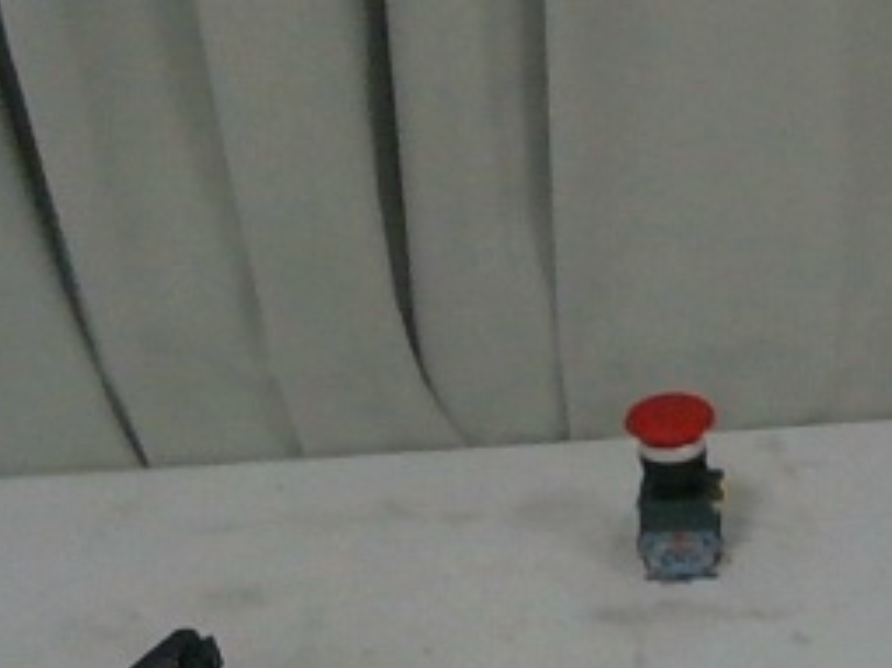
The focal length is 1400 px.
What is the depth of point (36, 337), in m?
0.693
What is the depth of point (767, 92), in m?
0.620
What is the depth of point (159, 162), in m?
0.642
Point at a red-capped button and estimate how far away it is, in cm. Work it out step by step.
Position in the image: (669, 421)
Edge pixels: (627, 421), (715, 421)
Apparent size = 715 - 627 = 88 px
Actual size ≈ 3.7 cm
Depth = focal length × actual size / apparent size = 1400 × 3.7 / 88 = 58.9 cm
